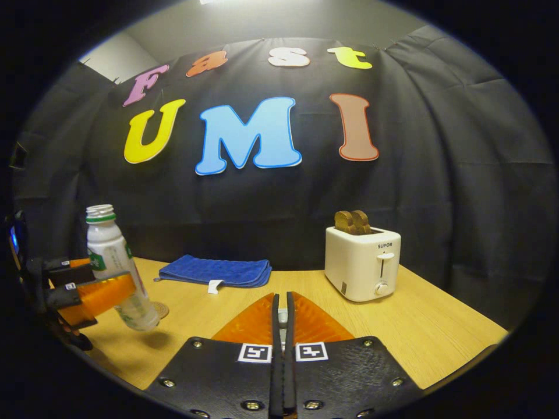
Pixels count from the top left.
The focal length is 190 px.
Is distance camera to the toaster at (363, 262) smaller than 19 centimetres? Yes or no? No
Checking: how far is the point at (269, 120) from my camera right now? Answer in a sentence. The point at (269, 120) sits 56.3 centimetres from the camera.
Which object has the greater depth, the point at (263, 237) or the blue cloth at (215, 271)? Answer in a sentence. Of the point at (263, 237) and the blue cloth at (215, 271), the more remote from the camera is the point at (263, 237).
